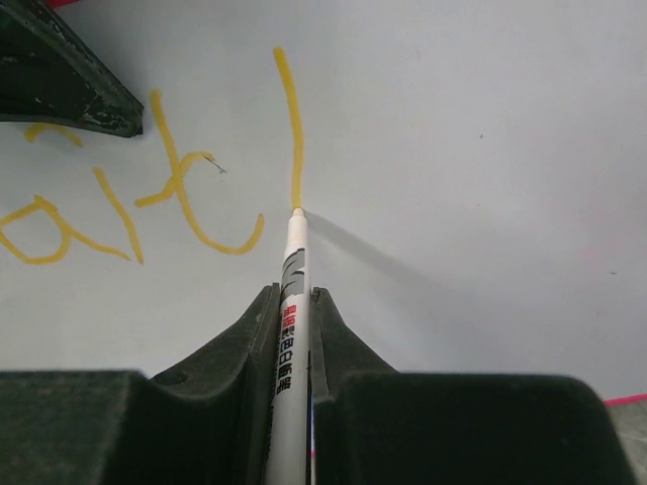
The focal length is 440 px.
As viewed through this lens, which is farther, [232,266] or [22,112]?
[232,266]

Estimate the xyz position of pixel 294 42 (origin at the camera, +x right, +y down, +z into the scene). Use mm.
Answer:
(-10, -67, 147)

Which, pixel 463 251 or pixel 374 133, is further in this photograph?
pixel 463 251

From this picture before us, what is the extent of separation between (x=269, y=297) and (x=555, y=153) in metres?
0.13

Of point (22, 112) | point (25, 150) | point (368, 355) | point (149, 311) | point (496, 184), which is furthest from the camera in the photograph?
point (149, 311)

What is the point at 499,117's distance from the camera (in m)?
0.17

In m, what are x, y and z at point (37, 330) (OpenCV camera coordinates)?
(-0.145, 0.045, 0.218)

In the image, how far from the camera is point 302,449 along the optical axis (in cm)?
8.7

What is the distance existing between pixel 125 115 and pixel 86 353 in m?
0.14

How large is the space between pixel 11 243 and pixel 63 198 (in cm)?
3.6

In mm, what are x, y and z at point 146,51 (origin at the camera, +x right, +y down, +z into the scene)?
(-59, -64, 144)

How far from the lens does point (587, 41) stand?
15.5 centimetres

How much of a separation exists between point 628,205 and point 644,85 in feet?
0.18

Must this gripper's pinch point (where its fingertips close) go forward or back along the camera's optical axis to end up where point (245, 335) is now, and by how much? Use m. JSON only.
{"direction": "back", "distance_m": 0.051}

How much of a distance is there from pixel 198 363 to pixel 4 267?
16.4 centimetres

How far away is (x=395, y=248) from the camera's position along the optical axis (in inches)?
7.89

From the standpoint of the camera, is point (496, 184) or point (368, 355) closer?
point (368, 355)

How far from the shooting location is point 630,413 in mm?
308

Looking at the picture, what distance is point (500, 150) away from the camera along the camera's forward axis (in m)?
0.18

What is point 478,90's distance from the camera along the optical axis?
16.2 cm

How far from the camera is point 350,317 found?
0.23m

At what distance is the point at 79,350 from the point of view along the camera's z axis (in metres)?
0.23

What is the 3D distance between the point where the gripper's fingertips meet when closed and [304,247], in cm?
2.0

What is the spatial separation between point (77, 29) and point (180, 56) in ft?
0.11

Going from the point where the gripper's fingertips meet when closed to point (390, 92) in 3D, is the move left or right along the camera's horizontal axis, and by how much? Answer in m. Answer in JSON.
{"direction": "right", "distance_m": 0.034}

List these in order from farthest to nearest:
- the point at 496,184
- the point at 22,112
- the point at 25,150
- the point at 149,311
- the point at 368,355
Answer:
1. the point at 149,311
2. the point at 496,184
3. the point at 25,150
4. the point at 22,112
5. the point at 368,355

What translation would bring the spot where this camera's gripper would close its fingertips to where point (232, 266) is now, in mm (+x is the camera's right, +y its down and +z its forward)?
(-33, -7, 52)
